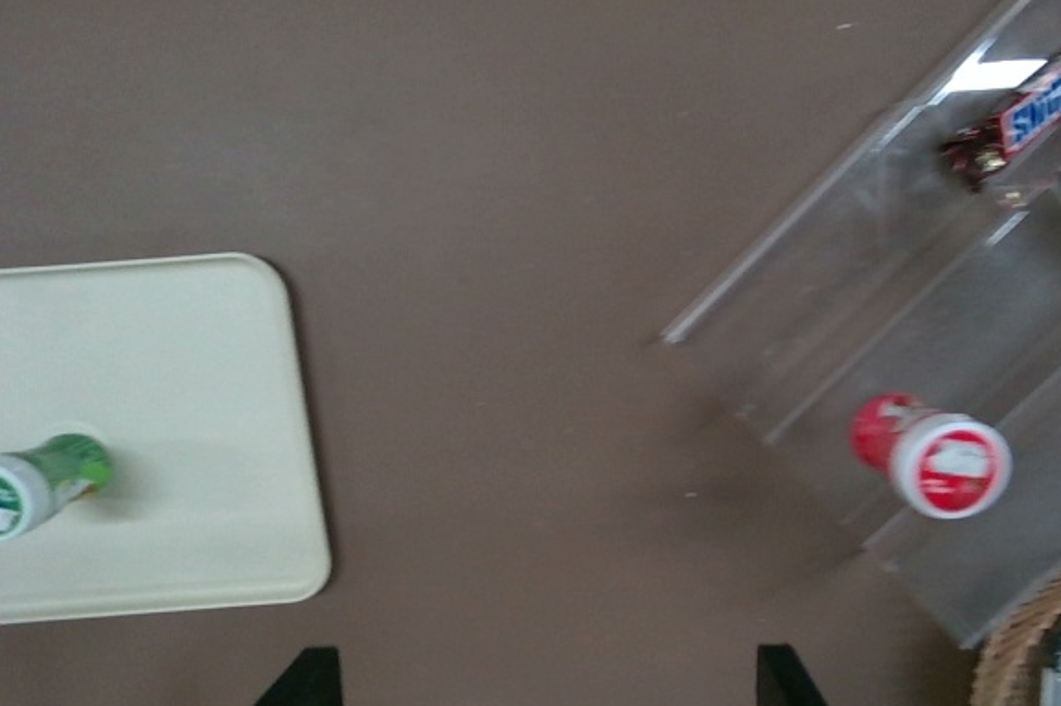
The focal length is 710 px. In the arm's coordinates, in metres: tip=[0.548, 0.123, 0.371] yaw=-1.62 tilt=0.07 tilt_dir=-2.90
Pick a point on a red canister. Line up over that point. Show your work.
Red canister: pixel (927, 458)
Going straight down, the gripper lands at: (574, 378)
Error right in the image: about 0.184 m
Error up in the image: about -0.018 m
Image right, in the arm's axes = (cos(yaw), sin(yaw)) = (cos(-1.62), sin(-1.62)) = (-0.049, -0.999)
Image up, in the arm's axes = (-sin(yaw), cos(yaw)) = (0.999, -0.049)
Move = error right * image right + error up * image up = 0.184 * (-0.049, -0.999) + (-0.018) * (0.999, -0.049) = (-0.027, -0.183) m
Target = tip + move = (0.548, 0.123) + (-0.027, -0.183) = (0.521, -0.060) m
Length of the move = sqrt((-0.027)^2 + (-0.183)^2) = 0.185 m
Lined up before moving (within 0.02 m)? 0.185 >= 0.02, so no
